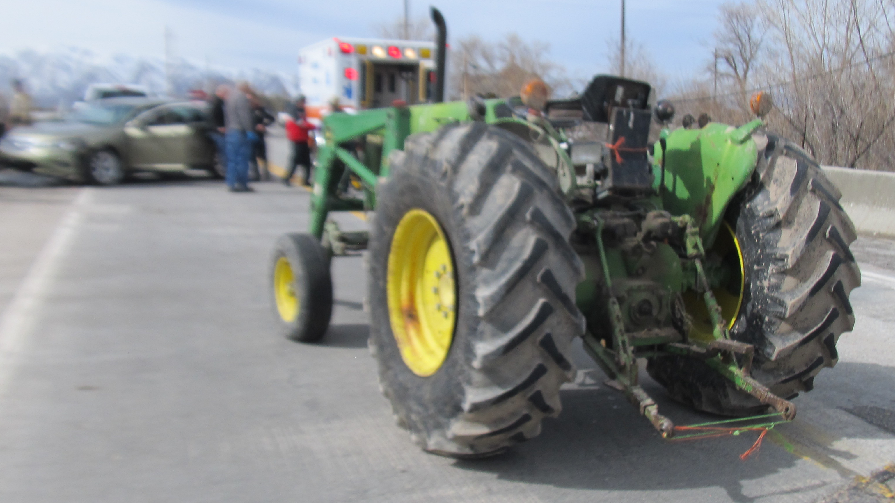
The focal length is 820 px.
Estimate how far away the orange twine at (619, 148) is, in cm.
408.6
